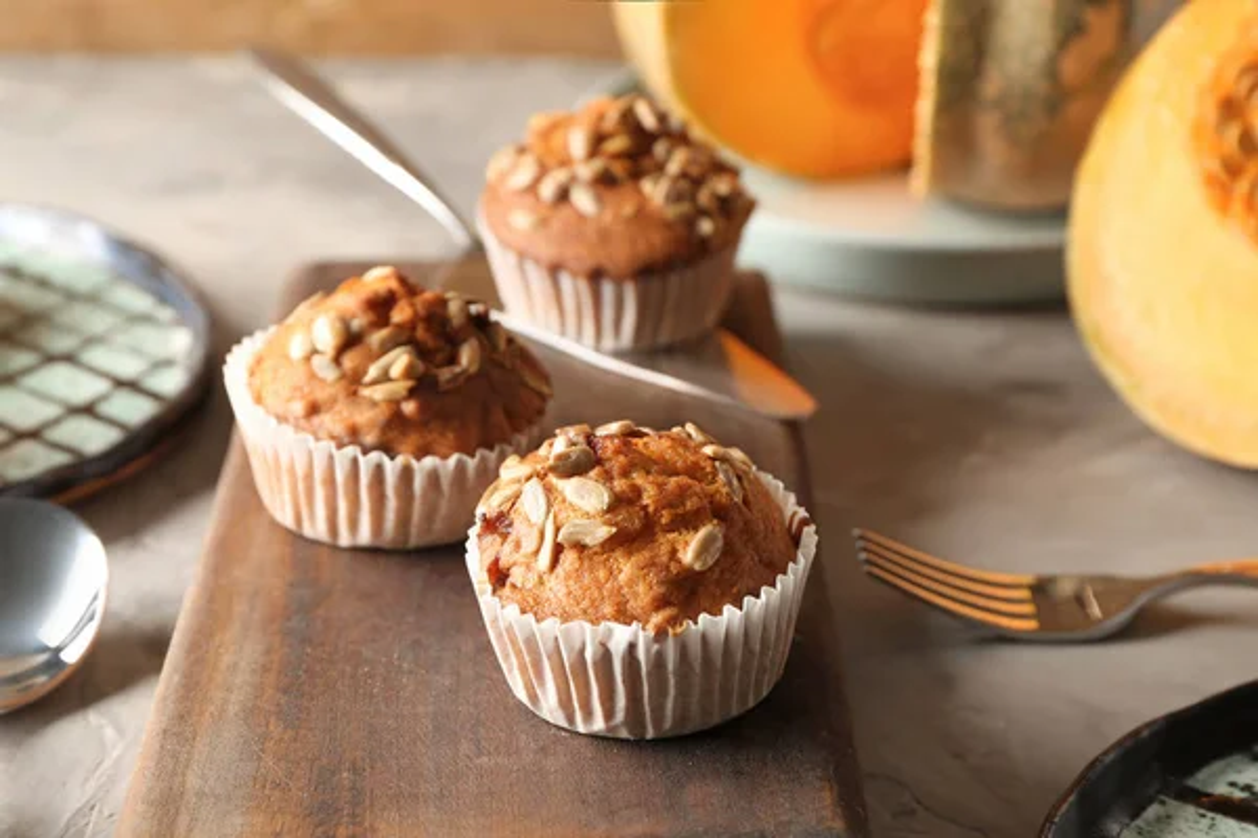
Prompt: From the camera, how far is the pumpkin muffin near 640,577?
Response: approximately 0.500 meters

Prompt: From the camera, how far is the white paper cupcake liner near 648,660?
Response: approximately 0.497 meters

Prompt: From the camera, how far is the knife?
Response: approximately 0.648 meters

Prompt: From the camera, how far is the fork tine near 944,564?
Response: approximately 0.575 meters

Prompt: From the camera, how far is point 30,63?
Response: approximately 0.899 meters

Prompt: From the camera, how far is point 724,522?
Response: approximately 0.509 meters

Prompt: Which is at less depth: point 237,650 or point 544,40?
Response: point 237,650

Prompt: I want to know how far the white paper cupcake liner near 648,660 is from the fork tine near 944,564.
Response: approximately 0.103 meters

